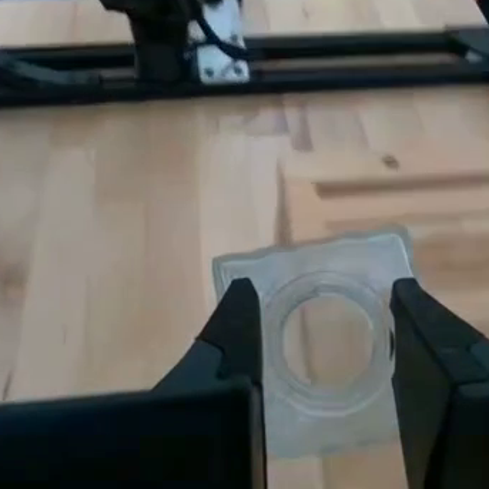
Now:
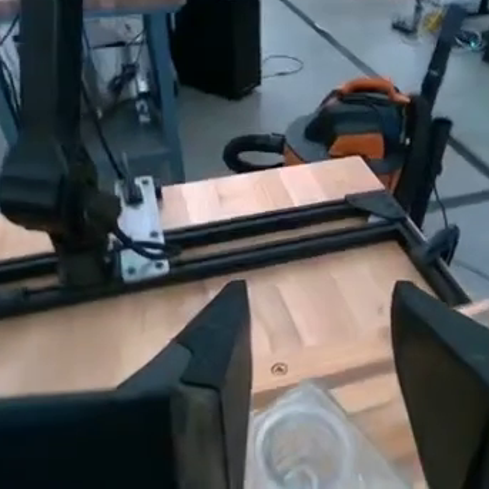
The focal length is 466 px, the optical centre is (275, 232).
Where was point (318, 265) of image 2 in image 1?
[404, 97]
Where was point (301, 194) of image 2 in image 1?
[393, 18]
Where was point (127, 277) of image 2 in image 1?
[205, 78]
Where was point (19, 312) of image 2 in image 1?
[95, 99]
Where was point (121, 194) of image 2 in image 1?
out of view
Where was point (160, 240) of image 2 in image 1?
[240, 45]
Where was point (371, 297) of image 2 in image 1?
[455, 136]
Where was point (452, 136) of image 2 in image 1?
out of view
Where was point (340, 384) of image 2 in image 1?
[453, 184]
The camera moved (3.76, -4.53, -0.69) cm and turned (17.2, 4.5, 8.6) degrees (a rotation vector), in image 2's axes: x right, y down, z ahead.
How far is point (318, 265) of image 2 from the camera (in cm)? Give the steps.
Same point in image 1: (404, 97)
Lens distortion: small
Corrected for the turn = (404, 97) rotated by (-17.2, -4.5, -8.6) degrees = (350, 227)
Parallax in y = 227 - 265 = -38 px
Pixels from centre = 227 - 232 = -5 px
Depth = (focal length * move down - pixels from centre * move ahead) / parallax = (466 * (-4.53) - (-5) * (-0.69)) / (-38) = (-2110.98 - 3.45) / (-38) = -2114.43 / (-38) = 55.6 cm
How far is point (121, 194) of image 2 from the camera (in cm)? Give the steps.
Same point in image 1: out of view, so can't triangulate
Estimated depth: about 61.1 cm
